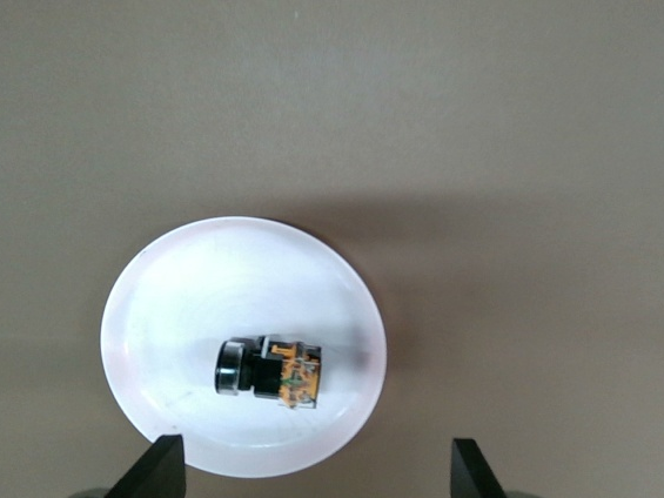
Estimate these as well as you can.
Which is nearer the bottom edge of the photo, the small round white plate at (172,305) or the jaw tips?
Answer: the jaw tips
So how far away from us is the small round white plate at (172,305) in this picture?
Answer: approximately 305 mm
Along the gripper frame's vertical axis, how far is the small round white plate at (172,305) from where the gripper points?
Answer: up 28 mm
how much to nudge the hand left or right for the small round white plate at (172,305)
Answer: left 109 mm
